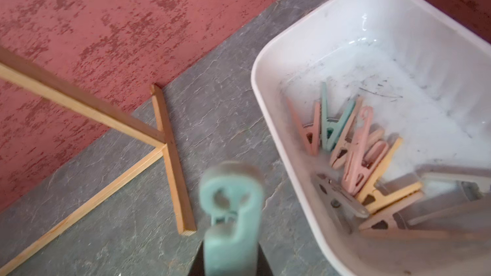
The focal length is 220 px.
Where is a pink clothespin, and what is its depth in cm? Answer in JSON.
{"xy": [361, 164], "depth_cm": 20.3}
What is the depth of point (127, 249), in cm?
33.3
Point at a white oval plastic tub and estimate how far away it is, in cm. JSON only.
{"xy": [449, 94], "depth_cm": 20.1}
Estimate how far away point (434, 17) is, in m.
0.182
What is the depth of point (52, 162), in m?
0.538
